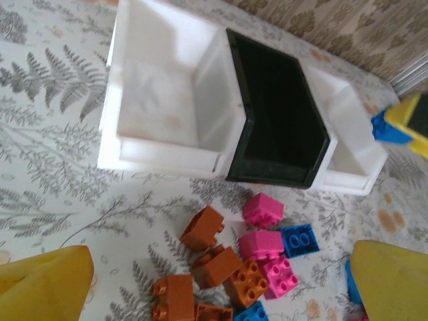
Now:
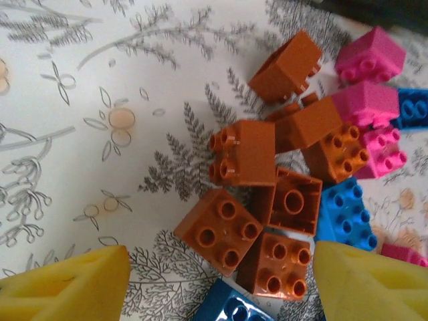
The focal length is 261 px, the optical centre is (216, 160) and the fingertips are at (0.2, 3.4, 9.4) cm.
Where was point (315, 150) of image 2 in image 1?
[230, 283]
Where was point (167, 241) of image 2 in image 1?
out of view
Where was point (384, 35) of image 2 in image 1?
[267, 196]
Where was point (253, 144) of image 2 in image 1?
[177, 292]
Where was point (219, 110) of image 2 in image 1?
[158, 262]
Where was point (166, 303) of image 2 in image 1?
out of view
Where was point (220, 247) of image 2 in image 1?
out of view
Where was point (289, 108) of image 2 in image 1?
[204, 259]
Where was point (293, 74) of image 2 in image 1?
[204, 236]
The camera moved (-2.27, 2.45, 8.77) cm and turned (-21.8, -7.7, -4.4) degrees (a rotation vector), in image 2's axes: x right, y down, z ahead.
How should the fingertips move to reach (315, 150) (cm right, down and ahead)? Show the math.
In image 1: (230, 283)
Lens distortion: small
Without the rotation = (230, 283) rotated by (21.8, 7.7, 4.4) degrees = (258, 178)
Parallax in x = 258 − 315 = -57 px
Pixels from centre = 258 − 216 = 42 px
Depth = (focal length × move right − pixels from centre × move ahead) / parallax = (261 × (-2.27) − 42 × 8.77) / (-57) = (-592.47 − 368.34) / (-57) = -960.81 / (-57) = 16.9 cm
Right of the camera = (x − centre x) × depth / focal length = (315 − 216) × 16.9 / 261 = 6.4 cm
Down from the camera = (y − centre y) × depth / focal length = (150 − 160) × 16.9 / 261 = -0.6 cm
From the fingertips = (right, down, depth) − fingertips = (6.4, -0.6, 16.9) − (0.2, 3.4, 9.4) = (6.2, -4.0, 7.5) cm
If I closed now, would that point be between the fingertips? no
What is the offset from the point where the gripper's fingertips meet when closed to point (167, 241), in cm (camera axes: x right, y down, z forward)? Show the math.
In image 1: out of view, so can't triangulate
Depth ≈ 13.5 cm
Right of the camera = (x − centre x) × depth / focal length = (167 − 216) × 13.5 / 261 = -2.5 cm
Down from the camera = (y − centre y) × depth / focal length = (241 − 160) × 13.5 / 261 = 4.2 cm
From the fingertips = (right, down, depth) − fingertips = (-2.5, 4.2, 13.5) − (0.2, 3.4, 9.4) = (-2.7, 0.8, 4.1) cm
If I closed now, would that point be between the fingertips? no
